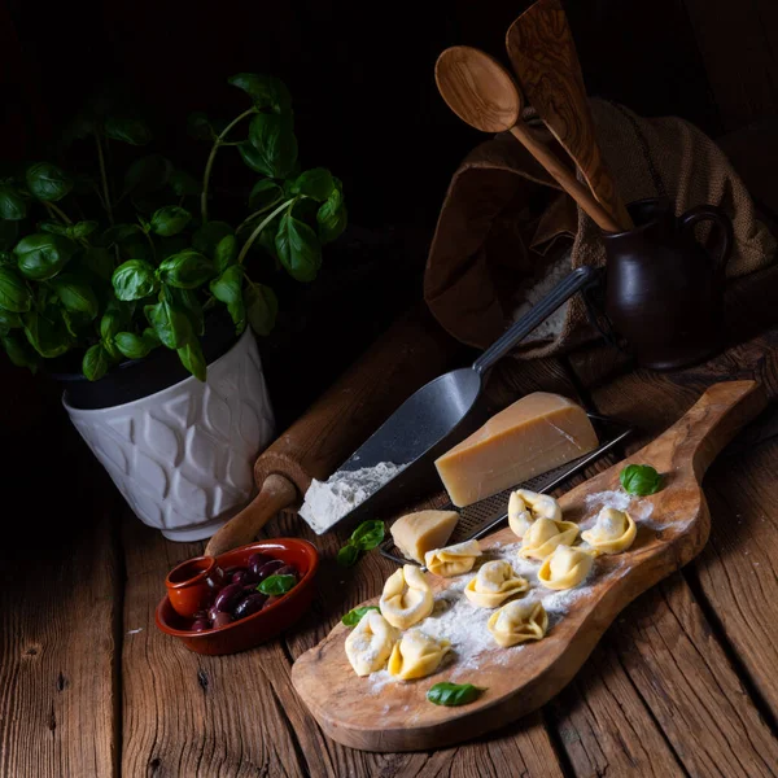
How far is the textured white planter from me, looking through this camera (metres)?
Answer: 1.29 m
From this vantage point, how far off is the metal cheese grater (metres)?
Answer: 1.21 m
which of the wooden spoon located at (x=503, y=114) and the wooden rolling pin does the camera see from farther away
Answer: the wooden rolling pin
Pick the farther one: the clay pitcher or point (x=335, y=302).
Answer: point (x=335, y=302)
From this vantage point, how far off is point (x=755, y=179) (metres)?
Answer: 1.54 m
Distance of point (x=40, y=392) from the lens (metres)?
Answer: 1.57 m
